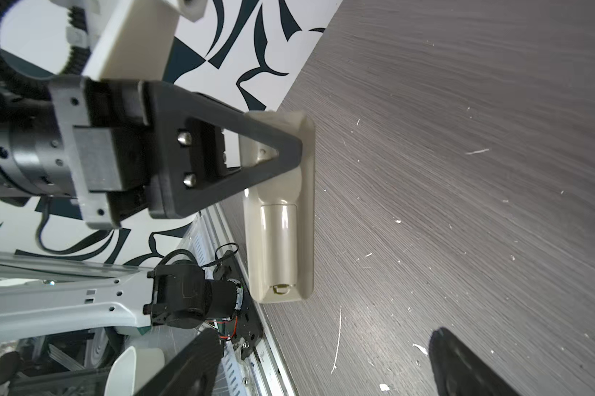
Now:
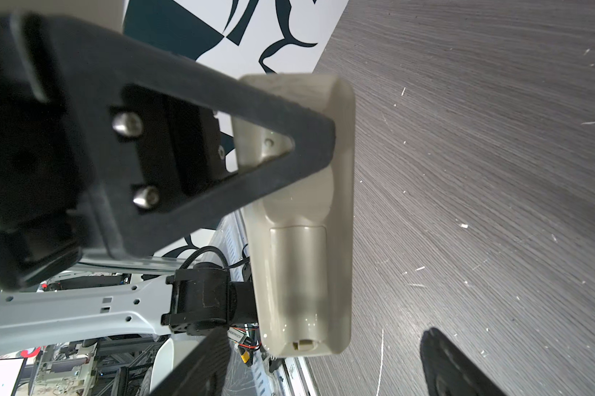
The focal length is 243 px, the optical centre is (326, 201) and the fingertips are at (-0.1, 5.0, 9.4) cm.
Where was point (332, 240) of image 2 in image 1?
[300, 215]
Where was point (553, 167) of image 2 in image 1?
[450, 180]
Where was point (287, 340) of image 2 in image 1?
[269, 284]
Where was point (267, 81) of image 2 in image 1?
[261, 115]
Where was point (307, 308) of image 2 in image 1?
[283, 260]
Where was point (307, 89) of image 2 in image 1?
[286, 121]
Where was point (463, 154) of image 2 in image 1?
[398, 170]
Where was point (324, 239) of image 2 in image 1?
[295, 214]
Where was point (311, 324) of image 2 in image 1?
[286, 272]
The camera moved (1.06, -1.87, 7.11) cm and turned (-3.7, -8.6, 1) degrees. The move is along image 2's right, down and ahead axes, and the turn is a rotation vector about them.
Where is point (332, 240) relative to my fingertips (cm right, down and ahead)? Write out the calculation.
In image 1: (300, 215)
Lens distortion: small
Without the rotation = (300, 215) rotated by (3.7, 8.6, -1) degrees = (337, 199)
Shift in y = 199 - 240 = -41 px
Pixels from centre = 199 - 201 = -2 px
Depth = (focal length · move down - pixels from centre · move ahead) / shift = (243 · (-1.87) - (-2) · 7.11) / (-41) = (-454.41 - (-14.22)) / (-41) = -440.19 / (-41) = 10.7 cm
Right of the camera = (x - centre x) · depth / focal length = (332 - 326) · 10.7 / 243 = 0.3 cm
Down from the camera = (y - centre y) · depth / focal length = (240 - 201) · 10.7 / 243 = 1.7 cm
From the fingertips = (right, down, depth) - fingertips = (0.3, 1.7, 10.7) - (-0.1, 5.0, 9.4) = (0.4, -3.3, 1.3) cm
Between the fingers? no
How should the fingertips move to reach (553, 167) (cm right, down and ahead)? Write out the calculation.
In image 1: (450, 180)
Lens distortion: small
Without the rotation = (450, 180) rotated by (3.7, 8.6, -1) degrees = (501, 159)
Shift in x = 501 - 553 = -52 px
Pixels from centre = 501 - 326 = 175 px
Depth = (focal length · move right - pixels from centre · move ahead) / shift = (243 · 1.06 - 175 · 7.11) / (-52) = (257.58 - 1244.25) / (-52) = -986.67 / (-52) = 19.0 cm
Right of the camera ≈ 17.9 cm
Down from the camera ≈ -2.5 cm
From the fingertips = (right, down, depth) - fingertips = (17.9, -2.5, 19.0) - (-0.1, 5.0, 9.4) = (18.0, -7.5, 9.6) cm
Between the fingers? no
